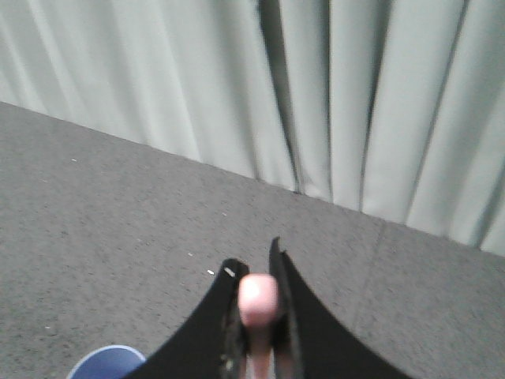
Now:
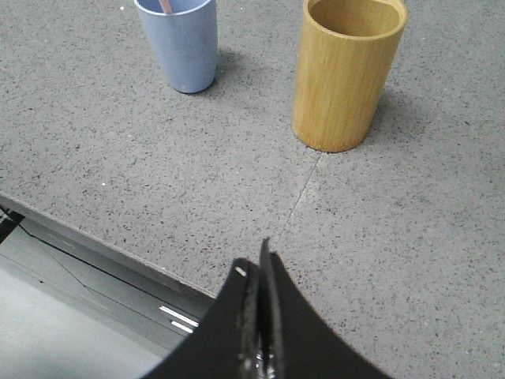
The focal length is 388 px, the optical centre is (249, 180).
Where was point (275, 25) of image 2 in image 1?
hidden
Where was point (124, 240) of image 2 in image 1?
out of view
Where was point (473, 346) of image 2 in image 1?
out of view
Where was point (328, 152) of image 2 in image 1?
out of view
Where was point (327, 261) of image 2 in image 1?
out of view
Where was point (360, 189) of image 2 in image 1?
out of view
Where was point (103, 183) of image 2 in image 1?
out of view
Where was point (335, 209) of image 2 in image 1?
out of view
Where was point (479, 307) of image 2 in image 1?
out of view
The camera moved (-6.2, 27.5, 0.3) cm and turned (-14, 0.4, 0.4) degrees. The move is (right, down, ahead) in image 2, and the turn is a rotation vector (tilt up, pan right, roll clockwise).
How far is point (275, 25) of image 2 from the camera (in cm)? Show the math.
Same point in image 1: hidden, so can't triangulate
Estimated depth ~ 52.3 cm
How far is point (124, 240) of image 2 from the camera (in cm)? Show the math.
Same point in image 1: out of view, so can't triangulate
Estimated depth ~ 34.0 cm
